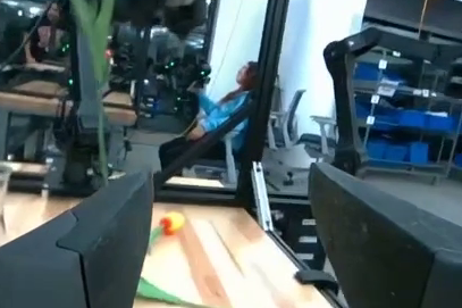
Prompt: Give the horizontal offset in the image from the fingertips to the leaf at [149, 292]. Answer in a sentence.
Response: Lining my fingers up with the leaf at [149, 292] takes a sideways move of 7.6 centimeters left.

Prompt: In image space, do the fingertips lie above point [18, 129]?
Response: No.

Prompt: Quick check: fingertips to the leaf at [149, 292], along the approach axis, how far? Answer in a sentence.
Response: The along-axis distance from the fingertips to the leaf at [149, 292] works out to 25.8 centimeters.

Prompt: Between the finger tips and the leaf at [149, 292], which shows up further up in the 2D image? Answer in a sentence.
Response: The finger tips are further up in the 2D image.

